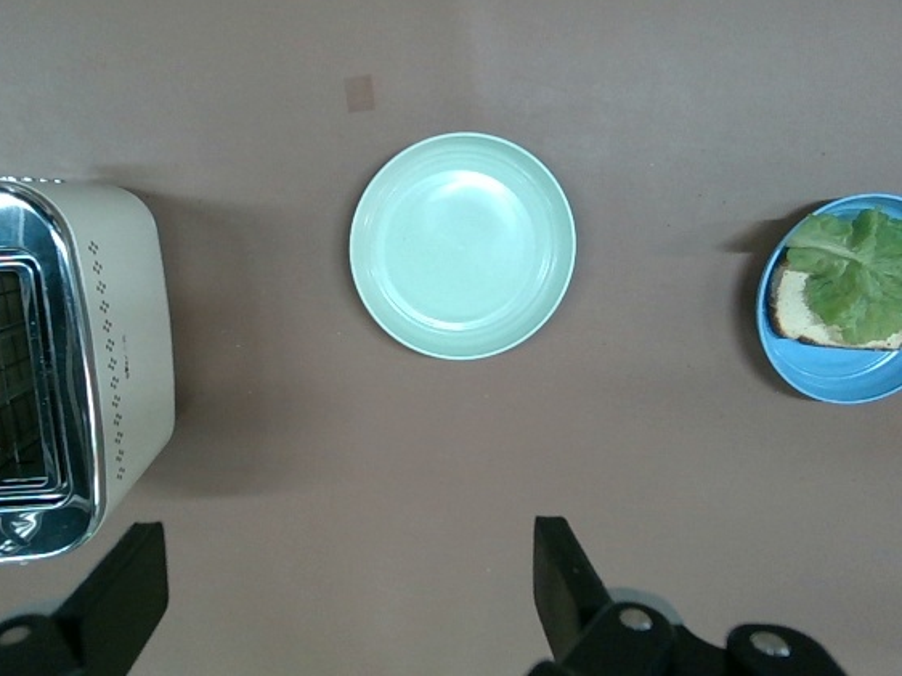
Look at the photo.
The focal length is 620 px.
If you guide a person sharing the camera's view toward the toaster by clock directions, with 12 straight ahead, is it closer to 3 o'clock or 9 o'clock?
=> 9 o'clock
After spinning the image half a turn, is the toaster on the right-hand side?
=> yes
